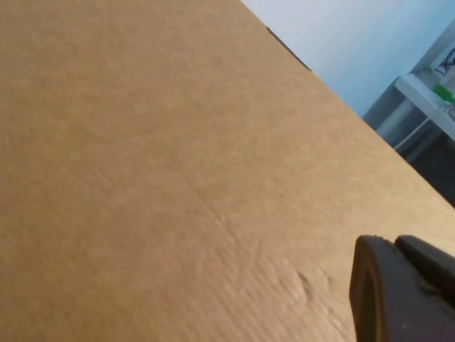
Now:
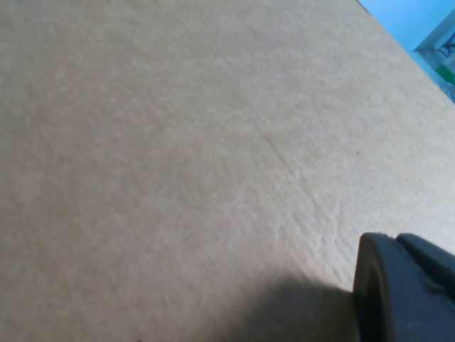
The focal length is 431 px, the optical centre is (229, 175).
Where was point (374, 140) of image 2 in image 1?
[298, 183]
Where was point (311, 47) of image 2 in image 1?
[247, 110]
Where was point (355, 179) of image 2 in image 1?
[275, 218]
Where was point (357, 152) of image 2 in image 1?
[280, 195]
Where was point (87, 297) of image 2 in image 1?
[46, 322]
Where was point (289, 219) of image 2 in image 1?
[212, 255]
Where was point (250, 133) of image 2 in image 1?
[184, 190]
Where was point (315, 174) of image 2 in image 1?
[239, 217]
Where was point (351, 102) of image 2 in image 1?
[280, 153]
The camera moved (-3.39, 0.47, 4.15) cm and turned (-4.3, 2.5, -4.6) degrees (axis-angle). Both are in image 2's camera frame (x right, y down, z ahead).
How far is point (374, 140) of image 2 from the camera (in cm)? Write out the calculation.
Match in image 1: (298, 183)
Lens distortion: small
Without the rotation = (298, 183) rotated by (4.3, -2.5, 4.6) degrees = (279, 155)
Shift in x = 279 − 374 = -95 px
Pixels from centre = 279 − 229 = 50 px
Depth = (focal length × move right − pixels from centre × move ahead) / shift = (431 × (-3.39) − 50 × 4.15) / (-95) = (-1461.09 − 207.5) / (-95) = -1668.59 / (-95) = 17.6 cm
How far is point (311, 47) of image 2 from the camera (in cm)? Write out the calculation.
Match in image 1: (247, 110)
Lens distortion: small
Without the rotation = (247, 110) rotated by (4.3, -2.5, 4.6) degrees = (235, 78)
Shift in x = 235 − 311 = -76 px
Pixels from centre = 235 − 229 = 6 px
Depth = (focal length × move right − pixels from centre × move ahead) / shift = (431 × (-3.39) − 6 × 4.15) / (-76) = (-1461.09 − 24.9) / (-76) = -1485.99 / (-76) = 19.6 cm
